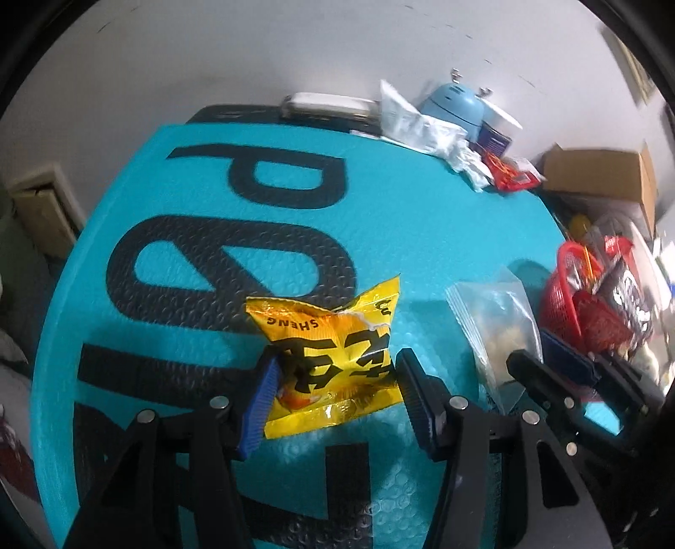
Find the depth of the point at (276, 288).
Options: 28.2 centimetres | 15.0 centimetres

15.0 centimetres

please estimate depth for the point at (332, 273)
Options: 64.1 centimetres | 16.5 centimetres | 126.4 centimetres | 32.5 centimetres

16.5 centimetres

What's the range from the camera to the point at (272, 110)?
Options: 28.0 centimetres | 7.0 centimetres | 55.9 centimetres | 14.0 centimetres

28.0 centimetres

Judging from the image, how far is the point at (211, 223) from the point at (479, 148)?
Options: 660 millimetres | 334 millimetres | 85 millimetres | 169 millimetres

334 millimetres

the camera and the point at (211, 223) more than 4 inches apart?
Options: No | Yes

Yes

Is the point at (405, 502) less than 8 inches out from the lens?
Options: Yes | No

Yes

